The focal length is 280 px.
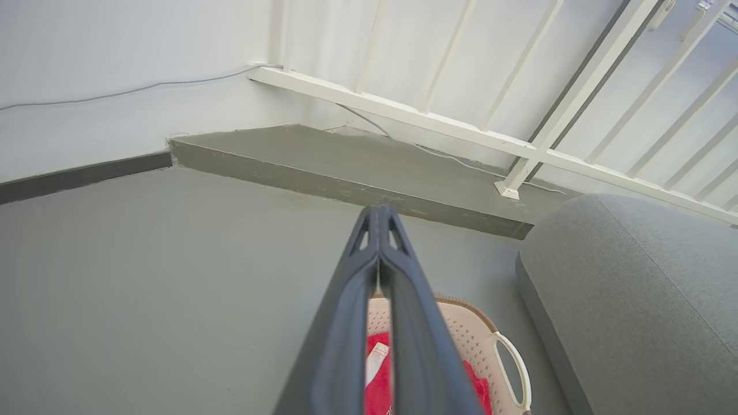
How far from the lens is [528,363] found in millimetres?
564

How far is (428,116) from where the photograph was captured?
76.8 centimetres

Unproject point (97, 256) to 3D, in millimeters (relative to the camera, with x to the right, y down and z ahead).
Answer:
(-478, 103, 483)

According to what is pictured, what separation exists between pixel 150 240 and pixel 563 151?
4.038 ft

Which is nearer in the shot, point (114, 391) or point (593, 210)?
point (114, 391)

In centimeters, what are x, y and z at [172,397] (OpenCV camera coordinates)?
(-26.8, 27.4, 37.5)

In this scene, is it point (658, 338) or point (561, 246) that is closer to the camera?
point (658, 338)

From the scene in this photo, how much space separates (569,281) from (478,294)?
0.20 metres

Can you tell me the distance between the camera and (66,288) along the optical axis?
0.43 m

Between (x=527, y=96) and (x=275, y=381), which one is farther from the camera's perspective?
(x=527, y=96)

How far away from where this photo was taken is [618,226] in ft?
1.60

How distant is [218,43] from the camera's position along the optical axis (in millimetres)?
595

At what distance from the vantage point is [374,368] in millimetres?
425

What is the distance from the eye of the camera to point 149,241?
53.3cm

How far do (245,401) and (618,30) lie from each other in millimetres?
1078

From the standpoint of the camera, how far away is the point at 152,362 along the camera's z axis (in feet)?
1.30

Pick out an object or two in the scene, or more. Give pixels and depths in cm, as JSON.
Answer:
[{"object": "basket", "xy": [470, 331], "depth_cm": 47.9}]

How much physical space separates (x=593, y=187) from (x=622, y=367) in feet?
3.02
